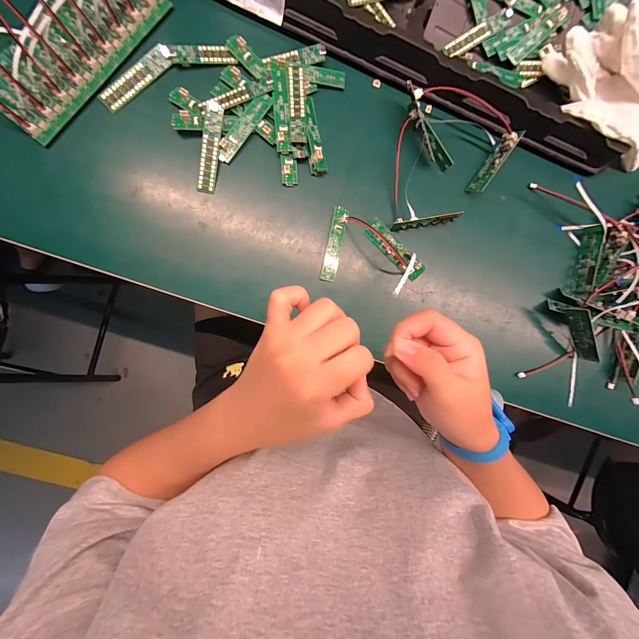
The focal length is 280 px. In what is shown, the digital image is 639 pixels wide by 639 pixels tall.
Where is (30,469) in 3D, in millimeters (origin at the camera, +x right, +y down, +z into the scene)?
(-1176, 609, 1138)

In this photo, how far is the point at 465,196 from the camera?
0.339 m

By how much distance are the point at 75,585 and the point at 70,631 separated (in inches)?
1.12

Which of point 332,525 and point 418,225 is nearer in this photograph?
point 332,525

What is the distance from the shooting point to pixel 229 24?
0.306m

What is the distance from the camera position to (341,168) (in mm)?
323

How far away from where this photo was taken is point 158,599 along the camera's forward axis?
0.527 feet

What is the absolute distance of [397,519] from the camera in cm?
20.9

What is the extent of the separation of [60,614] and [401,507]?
0.731 feet

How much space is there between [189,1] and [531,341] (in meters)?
0.552

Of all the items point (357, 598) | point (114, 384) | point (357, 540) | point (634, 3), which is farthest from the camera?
point (114, 384)

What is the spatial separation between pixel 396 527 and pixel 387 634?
0.181 feet

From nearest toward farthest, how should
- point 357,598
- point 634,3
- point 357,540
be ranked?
point 357,598
point 357,540
point 634,3

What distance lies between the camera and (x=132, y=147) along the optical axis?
302 millimetres

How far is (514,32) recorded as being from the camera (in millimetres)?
329

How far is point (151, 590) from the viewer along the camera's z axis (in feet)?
0.538

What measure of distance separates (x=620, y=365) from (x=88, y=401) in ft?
4.382

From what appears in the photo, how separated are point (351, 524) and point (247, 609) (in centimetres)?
8.2

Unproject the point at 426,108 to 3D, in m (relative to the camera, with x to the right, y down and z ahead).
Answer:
(0.127, -0.250, 0.332)

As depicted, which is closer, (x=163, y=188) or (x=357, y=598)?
(x=357, y=598)

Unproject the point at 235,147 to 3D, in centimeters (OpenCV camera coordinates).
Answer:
(-9.1, -18.8, 30.5)

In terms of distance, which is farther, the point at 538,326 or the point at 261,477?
the point at 538,326

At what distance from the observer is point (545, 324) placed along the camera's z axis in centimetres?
36.5
